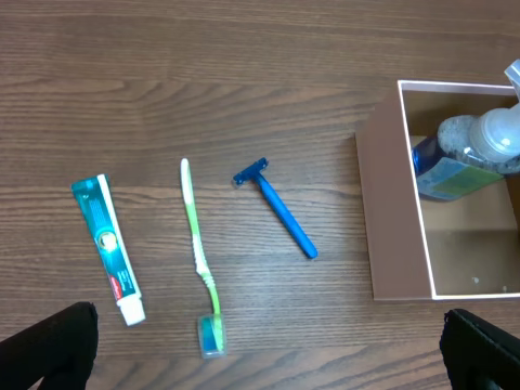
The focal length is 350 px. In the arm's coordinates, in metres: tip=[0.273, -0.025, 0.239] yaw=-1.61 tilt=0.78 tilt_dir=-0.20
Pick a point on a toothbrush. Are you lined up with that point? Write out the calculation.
Toothbrush: pixel (211, 326)
Spot straight below the gripper: (230, 312)
Gap right in the picture ≈ -0.016 m
Gap up in the picture ≈ -0.012 m
Picture right, in the arm's axes = (cos(yaw), sin(yaw)) = (cos(-1.61), sin(-1.61)) = (-0.039, -0.999)
Picture up, in the arm's axes = (-sin(yaw), cos(yaw)) = (0.999, -0.039)
Move = gap right × picture right + gap up × picture up = -0.016 × (-0.039, -0.999) + (-0.012) × (0.999, -0.039) = (-0.011, 0.016) m
Goal = tip + move = (0.273, -0.025) + (-0.011, 0.016) = (0.262, -0.009) m
Length of the move = √((-0.011)² + 0.016²) = 0.019 m
Lined up (within 0.02 m)? 0.019 < 0.02, so yes
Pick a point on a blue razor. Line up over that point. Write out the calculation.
Blue razor: pixel (250, 173)
Spot straight below the gripper: (230, 312)
Gap right in the picture ≈ 0.016 m
Gap up in the picture ≈ 0.135 m
Picture right, in the arm's axes = (cos(yaw), sin(yaw)) = (cos(-1.61), sin(-1.61)) = (-0.039, -0.999)
Picture up, in the arm's axes = (-sin(yaw), cos(yaw)) = (0.999, -0.039)
Move = gap right × picture right + gap up × picture up = 0.016 × (-0.039, -0.999) + 0.135 × (0.999, -0.039) = (0.134, -0.021) m
Goal = tip + move = (0.273, -0.025) + (0.134, -0.021) = (0.407, -0.046) m
Length of the move = √(0.134² + (-0.021)²) = 0.136 m
Already lined up (within 0.02 m)? 0.136 ≥ 0.02, so no
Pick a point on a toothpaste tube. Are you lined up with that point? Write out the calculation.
Toothpaste tube: pixel (91, 189)
Spot straight below the gripper: (230, 312)
Gap right in the picture ≈ -0.136 m
Gap up in the picture ≈ 0.112 m
Picture right, in the arm's axes = (cos(yaw), sin(yaw)) = (cos(-1.61), sin(-1.61)) = (-0.039, -0.999)
Picture up, in the arm's axes = (-sin(yaw), cos(yaw)) = (0.999, -0.039)
Move = gap right × picture right + gap up × picture up = -0.136 × (-0.039, -0.999) + 0.112 × (0.999, -0.039) = (0.117, 0.131) m
Goal = tip + move = (0.273, -0.025) + (0.117, 0.131) = (0.390, 0.106) m
Length of the move = √(0.117² + 0.131²) = 0.176 m
Lined up (within 0.02 m)? 0.176 ≥ 0.02, so no
